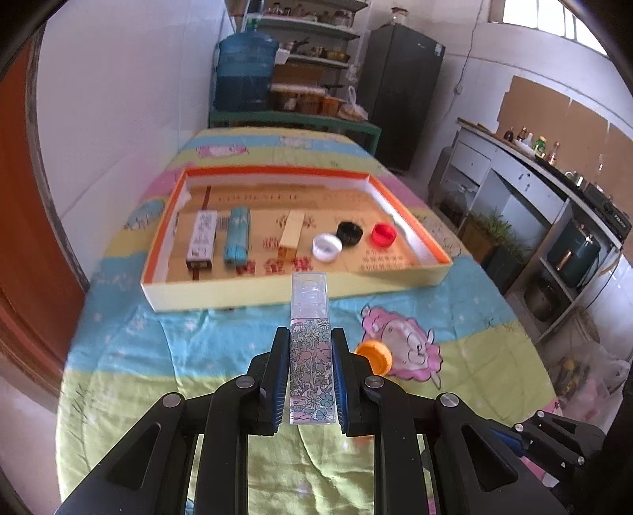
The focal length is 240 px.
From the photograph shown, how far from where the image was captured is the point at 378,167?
54.7cm

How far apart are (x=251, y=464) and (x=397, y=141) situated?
2.442m

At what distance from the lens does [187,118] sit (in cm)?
51.0

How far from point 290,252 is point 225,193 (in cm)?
15.7

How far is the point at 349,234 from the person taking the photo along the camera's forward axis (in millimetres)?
274

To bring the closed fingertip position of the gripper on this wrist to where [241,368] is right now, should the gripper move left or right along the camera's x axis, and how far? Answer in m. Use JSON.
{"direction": "left", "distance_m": 0.049}

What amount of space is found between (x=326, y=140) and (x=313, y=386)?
723 millimetres

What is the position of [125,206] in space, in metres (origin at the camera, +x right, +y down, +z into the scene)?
(-0.253, -0.088, 0.252)

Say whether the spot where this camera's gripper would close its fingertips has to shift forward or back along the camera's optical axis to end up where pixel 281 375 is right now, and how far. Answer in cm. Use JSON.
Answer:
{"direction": "back", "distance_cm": 4.1}

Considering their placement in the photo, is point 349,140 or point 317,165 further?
point 349,140

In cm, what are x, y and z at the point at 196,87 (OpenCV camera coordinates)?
(-35.4, -56.2, 52.5)

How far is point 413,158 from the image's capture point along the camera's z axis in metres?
2.226

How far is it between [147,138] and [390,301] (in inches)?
16.95

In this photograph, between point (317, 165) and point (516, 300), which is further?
point (516, 300)

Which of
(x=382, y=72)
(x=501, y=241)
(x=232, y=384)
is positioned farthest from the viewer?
(x=382, y=72)

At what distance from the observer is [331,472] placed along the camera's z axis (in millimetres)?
116

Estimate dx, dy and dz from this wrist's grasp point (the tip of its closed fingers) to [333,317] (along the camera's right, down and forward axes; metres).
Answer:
(0.019, 0.004, 0.075)

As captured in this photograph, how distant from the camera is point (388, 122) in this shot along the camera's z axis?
1818mm

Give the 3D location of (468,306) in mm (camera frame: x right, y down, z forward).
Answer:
(186, 42, 246)

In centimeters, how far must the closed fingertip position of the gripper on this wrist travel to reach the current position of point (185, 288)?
10.1

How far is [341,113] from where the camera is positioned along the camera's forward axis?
1.016 m

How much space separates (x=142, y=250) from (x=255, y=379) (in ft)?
0.717

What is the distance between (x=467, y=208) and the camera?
4.380 ft

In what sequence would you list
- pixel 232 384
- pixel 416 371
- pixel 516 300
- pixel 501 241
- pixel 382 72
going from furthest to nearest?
pixel 382 72 → pixel 501 241 → pixel 516 300 → pixel 416 371 → pixel 232 384

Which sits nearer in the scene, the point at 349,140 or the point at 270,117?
the point at 349,140

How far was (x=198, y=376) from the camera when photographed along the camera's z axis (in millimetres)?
147

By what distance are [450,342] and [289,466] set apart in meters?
0.181
